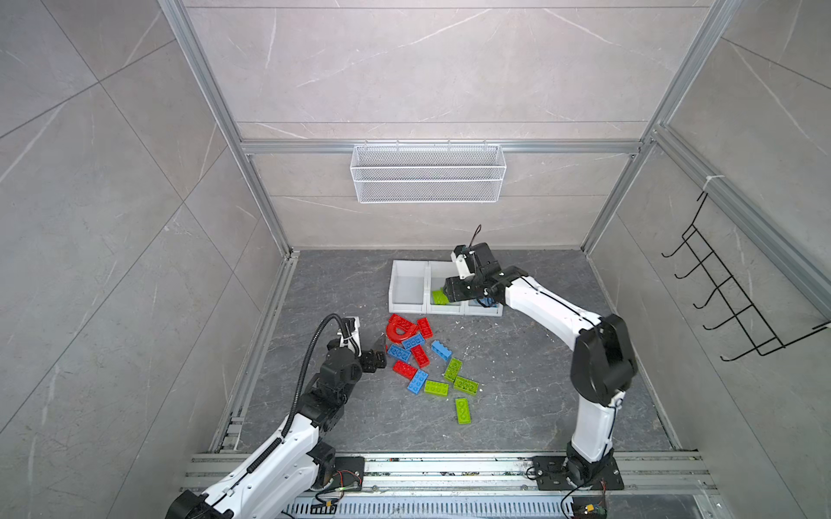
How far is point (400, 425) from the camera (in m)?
0.822
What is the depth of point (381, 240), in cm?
125.0
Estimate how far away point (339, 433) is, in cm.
81.6
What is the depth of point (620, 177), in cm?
102.8
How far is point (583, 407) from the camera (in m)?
0.588
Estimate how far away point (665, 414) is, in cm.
88.9
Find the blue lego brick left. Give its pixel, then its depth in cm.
(399, 353), 93.3 cm
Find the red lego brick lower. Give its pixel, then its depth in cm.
(405, 369), 90.1 cm
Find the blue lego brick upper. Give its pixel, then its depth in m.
(416, 340), 0.958 m
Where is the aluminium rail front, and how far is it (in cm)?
(649, 474), 76.6 cm
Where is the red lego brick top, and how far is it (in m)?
(423, 324), 0.999 m
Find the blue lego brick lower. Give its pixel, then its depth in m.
(416, 383), 0.881 m
